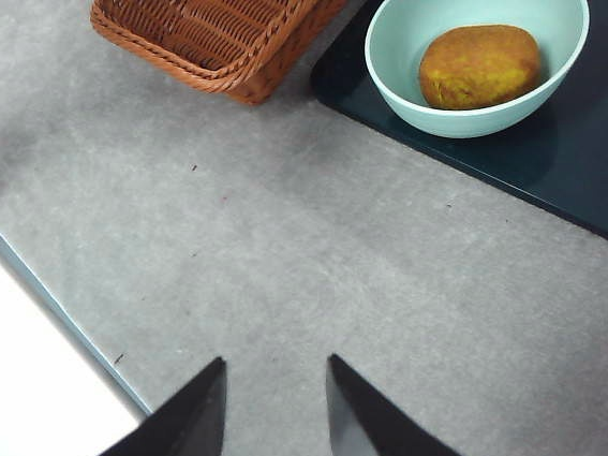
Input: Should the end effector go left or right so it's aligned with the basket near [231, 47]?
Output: left
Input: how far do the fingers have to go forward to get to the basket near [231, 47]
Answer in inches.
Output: about 13.6 inches
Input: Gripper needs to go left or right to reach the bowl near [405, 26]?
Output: right
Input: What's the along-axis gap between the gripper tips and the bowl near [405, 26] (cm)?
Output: about 25.2 centimeters
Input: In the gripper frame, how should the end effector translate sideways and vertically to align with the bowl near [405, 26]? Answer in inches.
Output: right: 3.4 inches, up: 3.8 inches
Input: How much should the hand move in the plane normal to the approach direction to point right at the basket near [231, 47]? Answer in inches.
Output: left: 1.5 inches, up: 3.5 inches
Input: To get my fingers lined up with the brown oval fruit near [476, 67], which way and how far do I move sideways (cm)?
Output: right: 11.6 centimeters
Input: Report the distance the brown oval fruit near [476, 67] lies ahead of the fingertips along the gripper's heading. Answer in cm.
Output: about 19.7 centimeters
